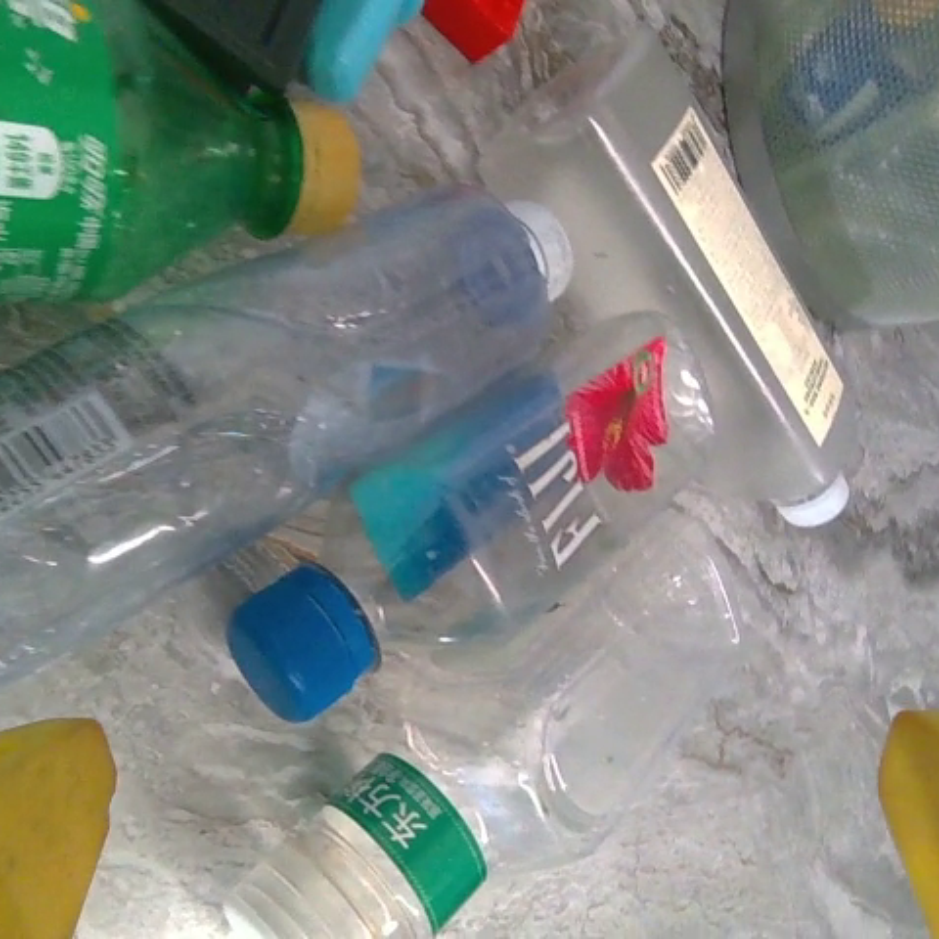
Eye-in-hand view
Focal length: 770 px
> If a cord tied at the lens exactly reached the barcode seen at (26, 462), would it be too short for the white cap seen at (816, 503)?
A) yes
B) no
A
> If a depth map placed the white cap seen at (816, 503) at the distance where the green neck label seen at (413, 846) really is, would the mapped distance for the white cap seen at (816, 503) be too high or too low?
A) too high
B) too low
B
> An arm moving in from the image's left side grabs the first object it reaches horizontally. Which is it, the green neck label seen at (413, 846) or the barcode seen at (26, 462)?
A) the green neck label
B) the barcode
B
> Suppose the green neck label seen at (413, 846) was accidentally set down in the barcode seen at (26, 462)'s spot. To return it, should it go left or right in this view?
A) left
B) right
B
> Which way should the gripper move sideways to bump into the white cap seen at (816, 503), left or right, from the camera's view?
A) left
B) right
B
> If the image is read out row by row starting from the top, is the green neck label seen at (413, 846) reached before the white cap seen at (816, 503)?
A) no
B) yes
A
